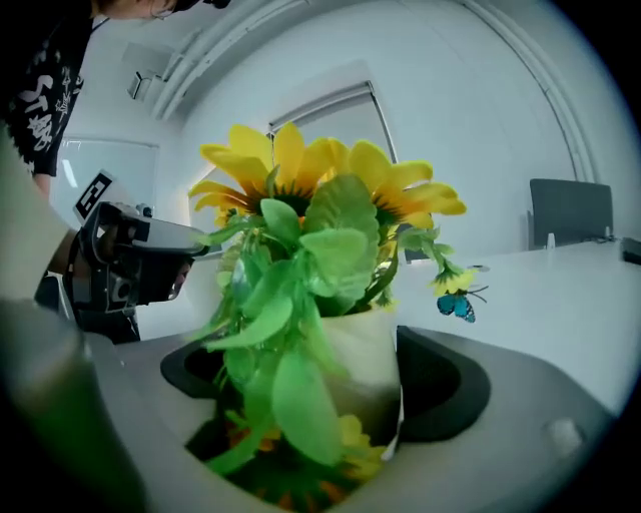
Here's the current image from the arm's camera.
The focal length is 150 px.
Check whether the distance from the camera to point <407, 144> is below 100 centimeters. True or false? true
For this image, determine the depth of point <448, 232>. (Unit: cm) 46.0 centimeters
Kindly provide the distance between point <194, 171> and point <270, 126>. (Unit: cm) 91.6 centimeters
Could you tell me how far apart point <187, 219> and point <270, 128> really are (cm)? 140.9 centimeters
Please tell me the depth of point <187, 219> as seen from the camera. (Unit: cm) 142.2 centimeters
